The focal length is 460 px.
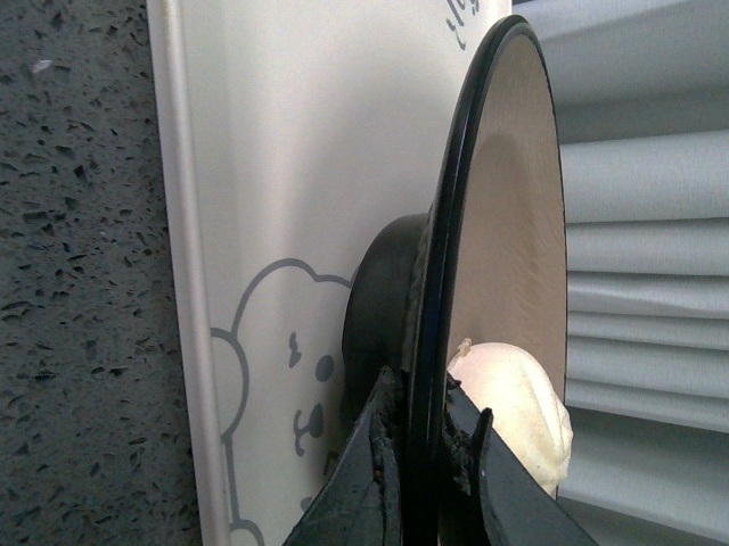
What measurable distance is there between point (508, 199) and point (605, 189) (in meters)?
0.179

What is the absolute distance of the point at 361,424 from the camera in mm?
79

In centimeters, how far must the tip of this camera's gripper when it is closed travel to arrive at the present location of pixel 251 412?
4.8

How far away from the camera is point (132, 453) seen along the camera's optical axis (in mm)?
98

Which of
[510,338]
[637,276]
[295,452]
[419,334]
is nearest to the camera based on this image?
[419,334]

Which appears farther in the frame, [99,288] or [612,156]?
[612,156]

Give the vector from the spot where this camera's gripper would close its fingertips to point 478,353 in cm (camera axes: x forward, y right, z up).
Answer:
(5.9, 3.2, -0.4)

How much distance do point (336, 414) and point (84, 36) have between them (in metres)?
0.129

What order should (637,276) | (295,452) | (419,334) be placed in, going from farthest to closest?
(637,276), (295,452), (419,334)

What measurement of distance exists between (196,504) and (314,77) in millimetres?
130

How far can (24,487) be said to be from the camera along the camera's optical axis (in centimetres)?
8.0

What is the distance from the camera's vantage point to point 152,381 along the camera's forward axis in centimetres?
10.2

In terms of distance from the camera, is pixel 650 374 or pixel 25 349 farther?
pixel 650 374

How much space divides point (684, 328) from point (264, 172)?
320 millimetres

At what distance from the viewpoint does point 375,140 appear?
18.5cm

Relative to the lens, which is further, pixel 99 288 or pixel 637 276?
pixel 637 276

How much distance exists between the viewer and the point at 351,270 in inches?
6.61

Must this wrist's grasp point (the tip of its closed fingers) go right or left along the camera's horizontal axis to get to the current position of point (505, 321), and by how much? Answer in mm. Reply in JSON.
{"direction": "right", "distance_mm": 57}

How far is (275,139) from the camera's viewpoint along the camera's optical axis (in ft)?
0.431

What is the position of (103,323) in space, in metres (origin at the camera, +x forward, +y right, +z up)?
(0.092, -0.053, -0.009)

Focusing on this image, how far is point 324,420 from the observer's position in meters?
0.155

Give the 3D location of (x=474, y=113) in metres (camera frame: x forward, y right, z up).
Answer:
(0.087, 0.021, 0.032)

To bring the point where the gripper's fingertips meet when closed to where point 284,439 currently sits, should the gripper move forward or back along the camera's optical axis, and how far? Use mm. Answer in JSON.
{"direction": "forward", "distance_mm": 36}

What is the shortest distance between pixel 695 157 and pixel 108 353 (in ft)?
1.155

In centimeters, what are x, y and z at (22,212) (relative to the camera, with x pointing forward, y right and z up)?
(7.9, -6.0, 1.2)

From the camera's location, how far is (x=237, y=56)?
0.118 metres
